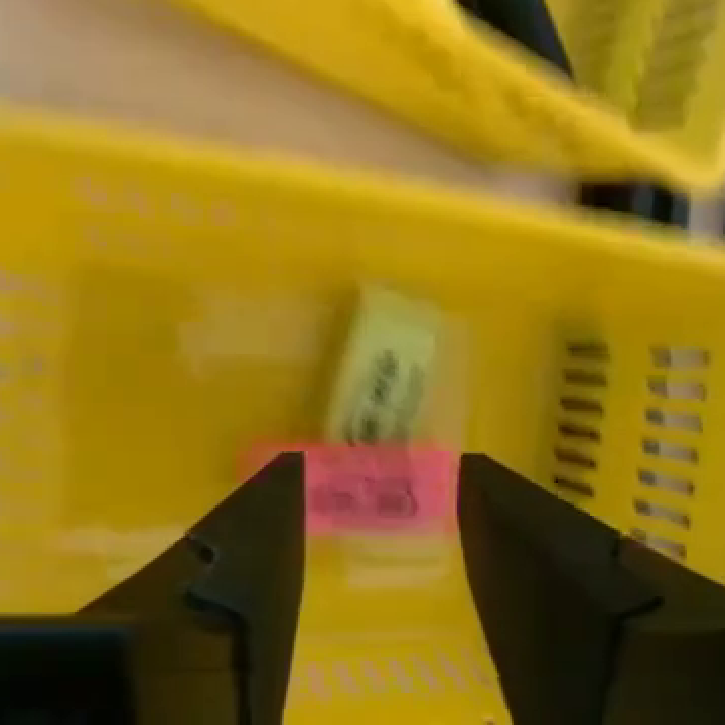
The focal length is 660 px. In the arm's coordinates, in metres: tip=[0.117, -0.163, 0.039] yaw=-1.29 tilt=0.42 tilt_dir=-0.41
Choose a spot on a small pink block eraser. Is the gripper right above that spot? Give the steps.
Small pink block eraser: at (363, 486)
Where the gripper would land: (327, 442)
Gap right in the image ≈ 0.007 m
Gap up in the image ≈ -0.009 m
Image right, in the arm's axes = (cos(yaw), sin(yaw)) = (cos(-1.29), sin(-1.29)) = (0.277, -0.961)
Image up, in the arm's axes = (-sin(yaw), cos(yaw)) = (0.961, 0.277)
Move = gap right × image right + gap up × image up = 0.007 × (0.277, -0.961) + (-0.009) × (0.961, 0.277) = (-0.007, -0.009) m
Target = tip + move = (0.117, -0.163) + (-0.007, -0.009) = (0.110, -0.172) m
Distance to move = √((-0.007)² + (-0.009)²) = 0.011 m
Lined up (within 0.02 m)? 0.011 < 0.02, so yes
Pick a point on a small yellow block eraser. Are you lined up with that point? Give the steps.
Small yellow block eraser: at (381, 383)
Where the gripper would land: (327, 442)
Gap right in the image ≈ 0.013 m
Gap up in the image ≈ 0.014 m
Image right, in the arm's axes = (cos(yaw), sin(yaw)) = (cos(-1.29), sin(-1.29)) = (0.277, -0.961)
Image up, in the arm's axes = (-sin(yaw), cos(yaw)) = (0.961, 0.277)
Move = gap right × image right + gap up × image up = 0.013 × (0.277, -0.961) + 0.014 × (0.961, 0.277) = (0.017, -0.009) m
Target = tip + move = (0.117, -0.163) + (0.017, -0.009) = (0.134, -0.172) m
Distance to move = √(0.017² + (-0.009)²) = 0.019 m
Lined up (within 0.02 m)? 0.019 < 0.02, so yes
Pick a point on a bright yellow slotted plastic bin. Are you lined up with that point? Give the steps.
Bright yellow slotted plastic bin: at (19, 403)
Where the gripper would land: (327, 442)
Gap right in the image ≈ -0.061 m
Gap up in the image ≈ 0.012 m
Image right, in the arm's axes = (cos(yaw), sin(yaw)) = (cos(-1.29), sin(-1.29)) = (0.277, -0.961)
Image up, in the arm's axes = (-sin(yaw), cos(yaw)) = (0.961, 0.277)
Move = gap right × image right + gap up × image up = -0.061 × (0.277, -0.961) + 0.012 × (0.961, 0.277) = (-0.005, 0.062) m
Target = tip + move = (0.117, -0.163) + (-0.005, 0.062) = (0.112, -0.101) m
Distance to move = √((-0.005)² + 0.062²) = 0.062 m
Lined up (within 0.02 m)? 0.062 ≥ 0.02, so no
